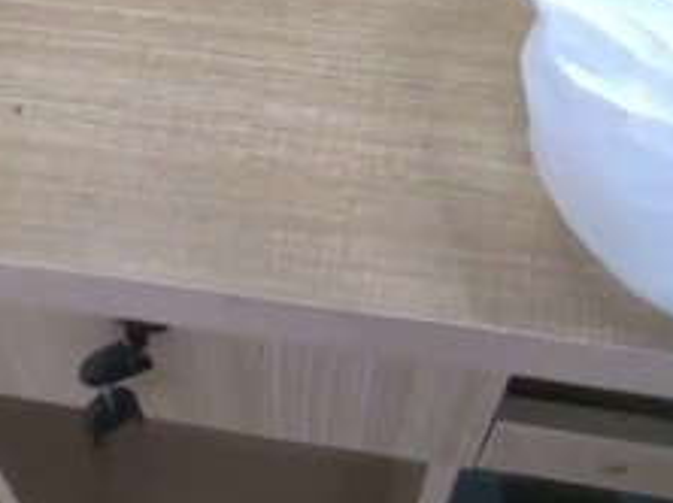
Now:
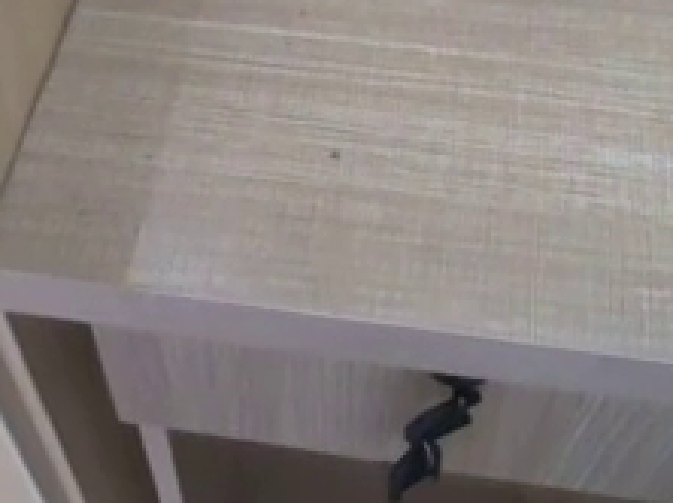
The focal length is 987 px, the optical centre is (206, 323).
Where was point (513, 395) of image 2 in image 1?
[198, 341]
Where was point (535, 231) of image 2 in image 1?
[189, 180]
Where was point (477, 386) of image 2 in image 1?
[148, 329]
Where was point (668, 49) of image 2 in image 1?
[357, 12]
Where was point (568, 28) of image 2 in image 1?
out of view
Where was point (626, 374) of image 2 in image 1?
[254, 312]
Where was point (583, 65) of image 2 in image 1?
[272, 26]
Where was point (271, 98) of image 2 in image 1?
out of view
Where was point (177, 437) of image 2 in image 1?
out of view
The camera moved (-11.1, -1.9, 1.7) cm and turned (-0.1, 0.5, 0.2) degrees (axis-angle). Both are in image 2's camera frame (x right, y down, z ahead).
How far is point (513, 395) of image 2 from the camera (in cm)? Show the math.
In image 1: (198, 341)
Lens distortion: small
Corrected for the turn = (198, 341) rotated by (0.1, -0.5, -0.2) degrees = (189, 339)
Disparity in x = 189 - 513 = -324 px
Pixels from centre = 189 - 206 = -17 px
Depth = (focal length · move right - pixels from centre · move ahead) / disparity = (987 · (-11.1) - (-17) · 1.7) / (-324) = (-10955.7 - (-28.9)) / (-324) = -10926.8 / (-324) = 33.7 cm
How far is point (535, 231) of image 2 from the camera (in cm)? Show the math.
In image 1: (189, 180)
Lens distortion: small
Corrected for the turn = (189, 180) rotated by (0.1, -0.5, -0.2) degrees = (180, 178)
Disparity in x = 180 - 535 = -355 px
Pixels from centre = 180 - 206 = -26 px
Depth = (focal length · move right - pixels from centre · move ahead) / disparity = (987 · (-11.1) - (-26) · 1.7) / (-355) = (-10955.7 - (-44.2)) / (-355) = -10911.5 / (-355) = 30.7 cm
